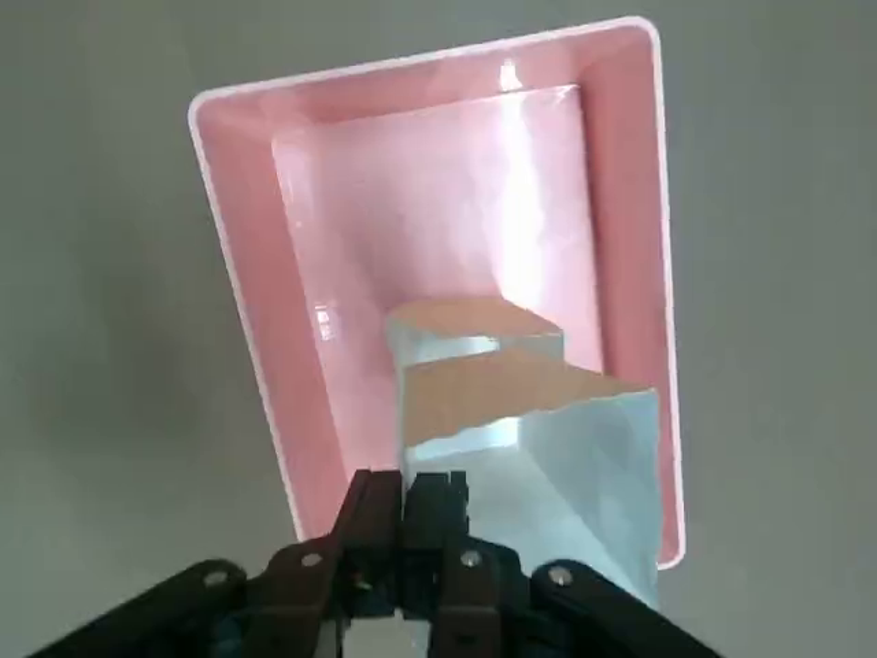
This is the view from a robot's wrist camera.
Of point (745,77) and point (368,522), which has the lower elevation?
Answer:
point (745,77)
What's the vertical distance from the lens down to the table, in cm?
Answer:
38.8
